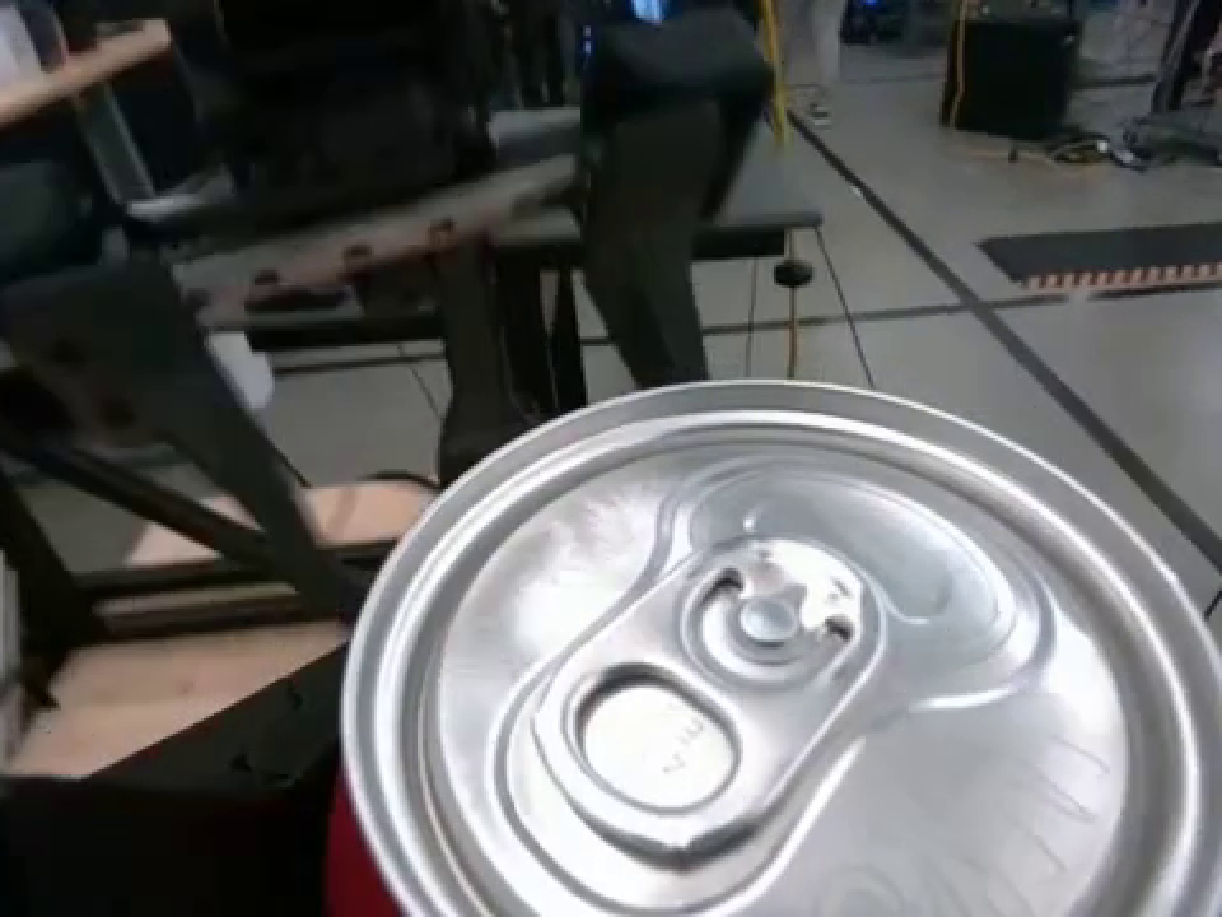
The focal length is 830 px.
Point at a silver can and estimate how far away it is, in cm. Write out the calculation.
Location: (782, 671)
Opposite edges: (352, 649), (1213, 649)
Size in the image = 1213 - 352 = 861 px
True size ~ 7.2 cm
Depth = focal length * true size / size in the image = 830 * 7.2 / 861 = 6.9 cm
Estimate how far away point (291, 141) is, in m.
0.172
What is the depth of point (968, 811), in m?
0.061
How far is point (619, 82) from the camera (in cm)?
18.9
